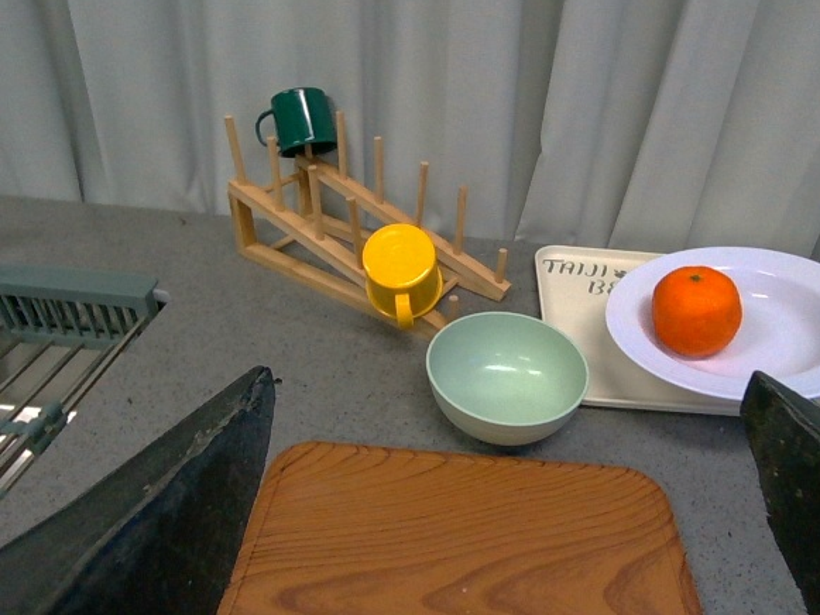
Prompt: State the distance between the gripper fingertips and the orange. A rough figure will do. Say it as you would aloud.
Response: Four hundred thirty-seven millimetres.

